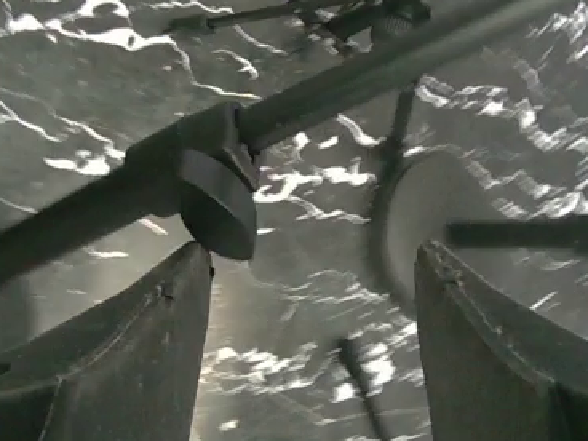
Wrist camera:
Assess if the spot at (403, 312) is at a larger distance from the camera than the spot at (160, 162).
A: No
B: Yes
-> B
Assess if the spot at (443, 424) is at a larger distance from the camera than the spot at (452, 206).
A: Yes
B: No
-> B
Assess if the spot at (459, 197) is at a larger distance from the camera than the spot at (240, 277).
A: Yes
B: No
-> A
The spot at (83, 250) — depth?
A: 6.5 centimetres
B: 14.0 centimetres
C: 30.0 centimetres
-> C
